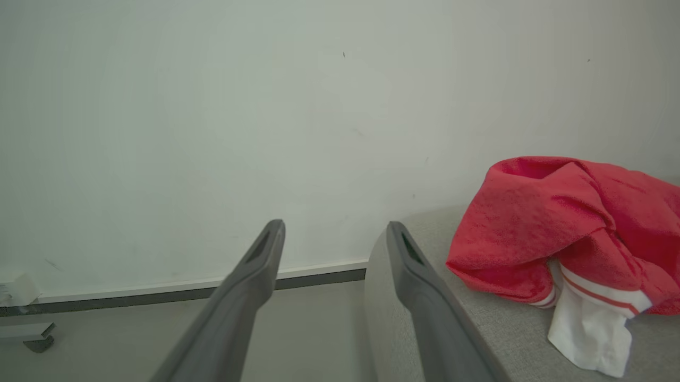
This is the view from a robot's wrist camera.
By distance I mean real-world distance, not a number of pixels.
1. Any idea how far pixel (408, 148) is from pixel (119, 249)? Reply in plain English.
A straight line from pixel (408, 148) to pixel (119, 249) would be 80 cm long.
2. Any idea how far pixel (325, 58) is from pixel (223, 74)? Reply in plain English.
A straight line from pixel (325, 58) to pixel (223, 74) would be 21 cm long.
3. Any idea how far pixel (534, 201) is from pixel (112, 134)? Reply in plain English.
A straight line from pixel (534, 201) to pixel (112, 134) would be 76 cm long.
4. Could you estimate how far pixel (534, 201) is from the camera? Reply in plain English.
From the viewpoint of this photo, pixel (534, 201) is 19 cm away.
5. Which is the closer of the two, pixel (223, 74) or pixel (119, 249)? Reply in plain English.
Checking pixel (223, 74) against pixel (119, 249), the one with less depth is pixel (223, 74).
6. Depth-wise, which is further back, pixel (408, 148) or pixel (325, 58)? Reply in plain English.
In this photo, of pixel (408, 148) and pixel (325, 58), the more distant one is pixel (408, 148).
